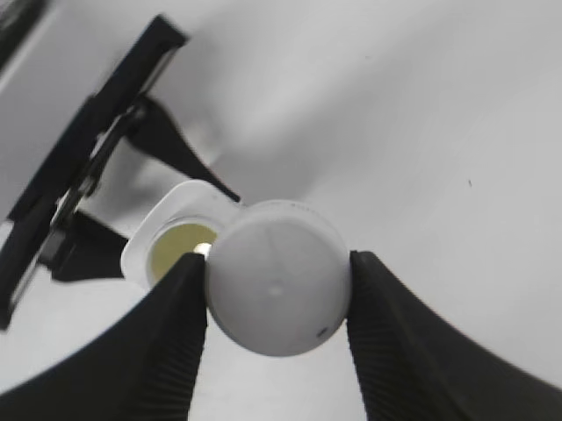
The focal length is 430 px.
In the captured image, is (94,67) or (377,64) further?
(377,64)

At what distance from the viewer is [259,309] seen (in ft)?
0.370

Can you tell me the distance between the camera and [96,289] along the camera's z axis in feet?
0.965

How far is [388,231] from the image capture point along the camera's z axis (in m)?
0.292

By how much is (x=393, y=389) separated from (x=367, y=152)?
8.74 inches

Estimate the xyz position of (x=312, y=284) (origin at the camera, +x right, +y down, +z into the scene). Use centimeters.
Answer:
(0.7, 2.3, 11.1)

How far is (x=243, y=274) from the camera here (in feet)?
0.369

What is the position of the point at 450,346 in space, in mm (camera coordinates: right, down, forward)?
(29, 26, 75)

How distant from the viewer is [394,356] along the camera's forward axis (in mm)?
81

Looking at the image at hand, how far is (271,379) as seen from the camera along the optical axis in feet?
0.974

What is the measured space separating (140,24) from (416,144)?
0.201 meters

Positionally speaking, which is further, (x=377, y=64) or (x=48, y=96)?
(x=377, y=64)

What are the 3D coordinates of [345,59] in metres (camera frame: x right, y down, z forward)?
(0.042, -0.091, 0.290)

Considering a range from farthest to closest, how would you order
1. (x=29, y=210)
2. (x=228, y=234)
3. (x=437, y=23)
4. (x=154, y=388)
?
(x=437, y=23) → (x=29, y=210) → (x=228, y=234) → (x=154, y=388)

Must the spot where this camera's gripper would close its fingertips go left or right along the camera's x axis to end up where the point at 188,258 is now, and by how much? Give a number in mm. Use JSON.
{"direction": "left", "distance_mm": 23}

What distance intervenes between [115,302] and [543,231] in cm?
29.2

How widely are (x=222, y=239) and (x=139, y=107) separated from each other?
0.118m

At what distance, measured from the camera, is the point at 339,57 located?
0.952 feet

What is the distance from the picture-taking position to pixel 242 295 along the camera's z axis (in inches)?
4.45

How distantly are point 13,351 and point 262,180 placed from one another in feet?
0.676

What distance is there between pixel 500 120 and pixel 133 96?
0.230 metres

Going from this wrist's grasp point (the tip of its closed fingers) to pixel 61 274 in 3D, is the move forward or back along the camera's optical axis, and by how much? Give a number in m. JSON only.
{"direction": "forward", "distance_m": 0.078}

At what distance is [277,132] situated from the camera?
292 mm

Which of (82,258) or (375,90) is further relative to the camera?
(375,90)

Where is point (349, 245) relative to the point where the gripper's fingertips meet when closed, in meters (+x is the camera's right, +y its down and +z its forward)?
(0.046, 0.009, 0.173)

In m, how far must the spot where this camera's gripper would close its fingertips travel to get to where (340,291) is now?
0.019

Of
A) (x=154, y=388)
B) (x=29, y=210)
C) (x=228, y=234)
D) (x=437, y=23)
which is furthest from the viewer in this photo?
(x=437, y=23)
